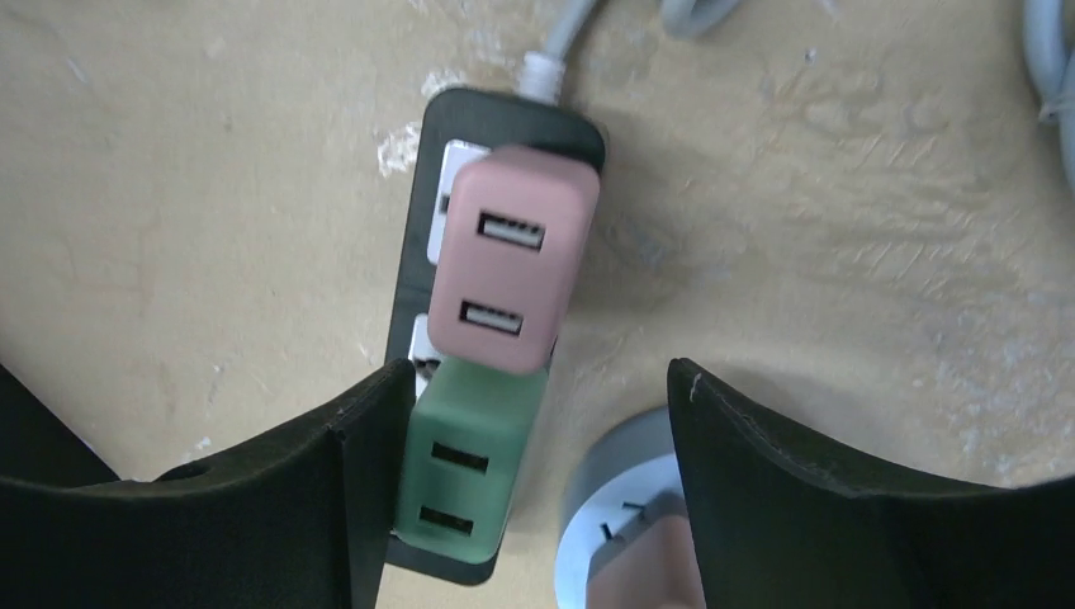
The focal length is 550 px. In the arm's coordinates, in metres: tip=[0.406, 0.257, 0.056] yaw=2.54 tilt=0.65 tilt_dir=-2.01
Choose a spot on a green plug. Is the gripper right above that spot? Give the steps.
Green plug: at (479, 402)
Going straight down, the gripper lands at: (541, 369)
Gap right in the picture ≈ -0.009 m
Gap up in the picture ≈ 0.003 m
Picture right, in the arm's axes = (cos(yaw), sin(yaw)) = (cos(2.54), sin(2.54)) = (-0.824, 0.566)
Picture up, in the arm's axes = (-sin(yaw), cos(yaw)) = (-0.566, -0.824)
Move = gap right · picture right + gap up · picture up = -0.009 · (-0.824, 0.566) + 0.003 · (-0.566, -0.824) = (0.006, -0.008) m
New position = tip + move = (0.406, 0.257) + (0.006, -0.008) = (0.412, 0.249) m
Distance to move = √(0.006² + (-0.008)²) = 0.010 m
Lined up (within 0.02 m)? 0.010 < 0.02, so yes
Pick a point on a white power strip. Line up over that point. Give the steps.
White power strip: at (457, 149)
Going straight down, the gripper lands at: (541, 369)
Gap right in the picture ≈ -0.022 m
Gap up in the picture ≈ 0.059 m
Picture right, in the arm's axes = (cos(yaw), sin(yaw)) = (cos(2.54), sin(2.54)) = (-0.824, 0.566)
Picture up, in the arm's axes = (-sin(yaw), cos(yaw)) = (-0.566, -0.824)
Move = gap right · picture right + gap up · picture up = -0.022 · (-0.824, 0.566) + 0.059 · (-0.566, -0.824) = (-0.015, -0.061) m
New position = tip + move = (0.406, 0.257) + (-0.015, -0.061) = (0.391, 0.196) m
Distance to move = √((-0.015)² + (-0.061)²) = 0.063 m
Lined up before moving (within 0.02 m)? 0.063 ≥ 0.02, so no
